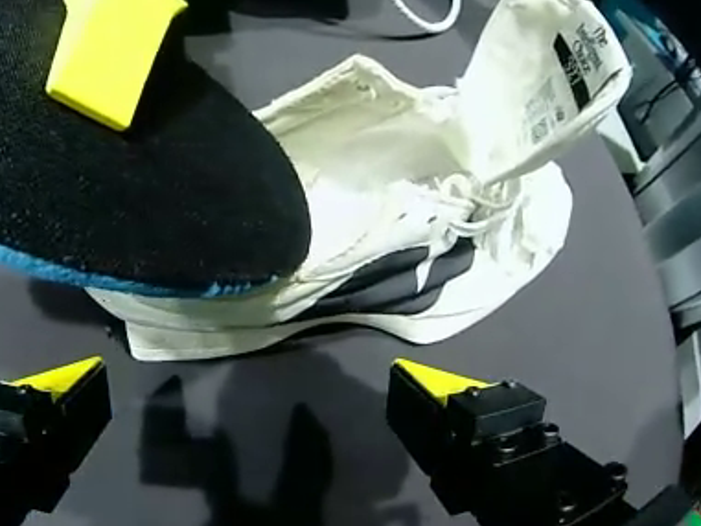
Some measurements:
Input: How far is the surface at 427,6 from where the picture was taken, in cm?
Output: 37.3
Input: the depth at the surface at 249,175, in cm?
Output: 10.6
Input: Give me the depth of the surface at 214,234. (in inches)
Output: 3.2
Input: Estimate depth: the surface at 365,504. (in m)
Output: 0.181
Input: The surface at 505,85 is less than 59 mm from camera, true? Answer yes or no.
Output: No.
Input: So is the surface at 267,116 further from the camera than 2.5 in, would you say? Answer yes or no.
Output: Yes.
